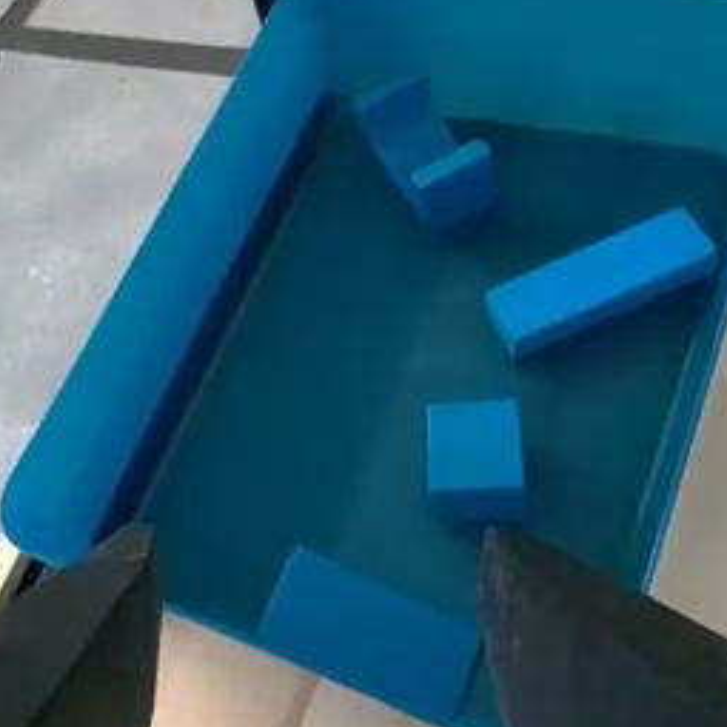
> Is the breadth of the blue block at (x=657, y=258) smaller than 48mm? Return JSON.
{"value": true}
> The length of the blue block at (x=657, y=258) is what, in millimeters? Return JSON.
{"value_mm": 76}
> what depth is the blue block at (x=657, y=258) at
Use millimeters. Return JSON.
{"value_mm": 314}
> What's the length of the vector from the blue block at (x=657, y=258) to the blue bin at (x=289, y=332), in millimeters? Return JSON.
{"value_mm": 135}
